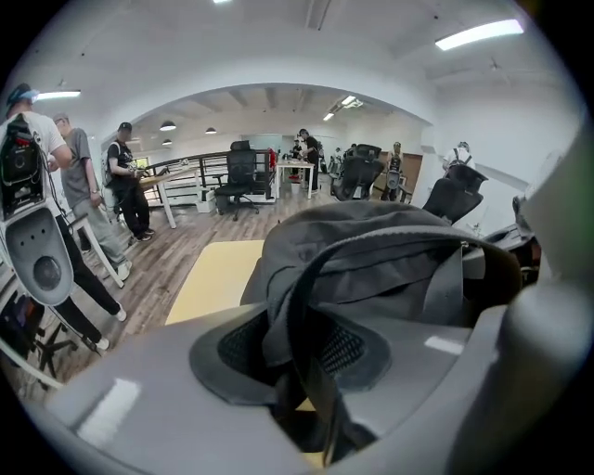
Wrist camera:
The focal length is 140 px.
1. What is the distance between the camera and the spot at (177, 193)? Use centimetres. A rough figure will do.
242 cm
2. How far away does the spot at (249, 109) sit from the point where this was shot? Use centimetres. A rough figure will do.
379 cm
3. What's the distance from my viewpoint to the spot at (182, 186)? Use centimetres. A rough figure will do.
236 cm
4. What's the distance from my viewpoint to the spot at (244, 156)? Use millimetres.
2026 mm
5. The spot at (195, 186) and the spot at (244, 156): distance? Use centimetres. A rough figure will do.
126 cm
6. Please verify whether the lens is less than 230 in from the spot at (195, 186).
yes
